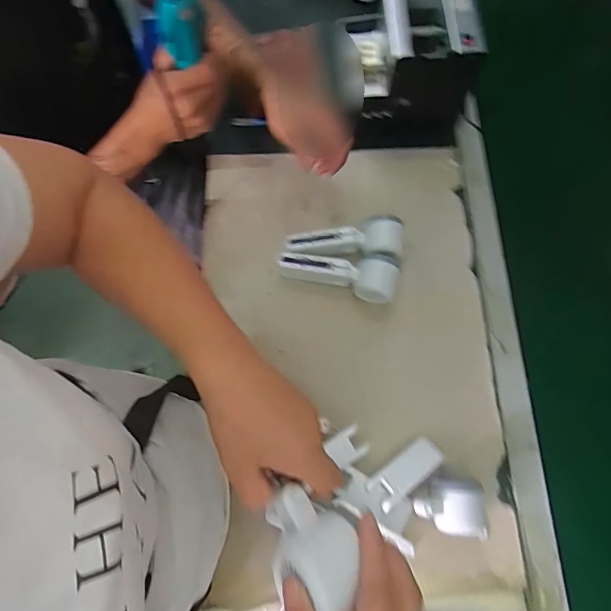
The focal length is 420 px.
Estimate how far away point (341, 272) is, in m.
0.554
